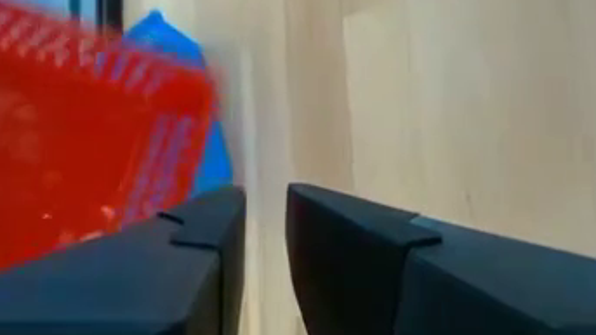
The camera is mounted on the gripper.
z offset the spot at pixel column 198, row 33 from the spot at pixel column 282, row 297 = 3.0 inches
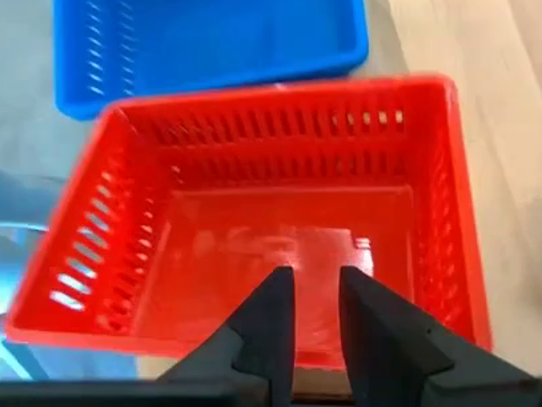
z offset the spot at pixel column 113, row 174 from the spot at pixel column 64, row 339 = 1.5 inches
